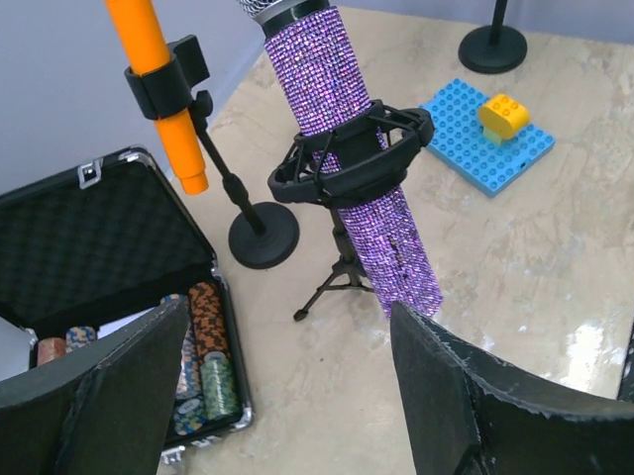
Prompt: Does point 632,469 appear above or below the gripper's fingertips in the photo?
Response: below

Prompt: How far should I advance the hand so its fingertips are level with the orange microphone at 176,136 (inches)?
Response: 9.5 inches

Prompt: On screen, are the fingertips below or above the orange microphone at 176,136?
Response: below

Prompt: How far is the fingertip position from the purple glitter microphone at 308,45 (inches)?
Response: 5.2 inches

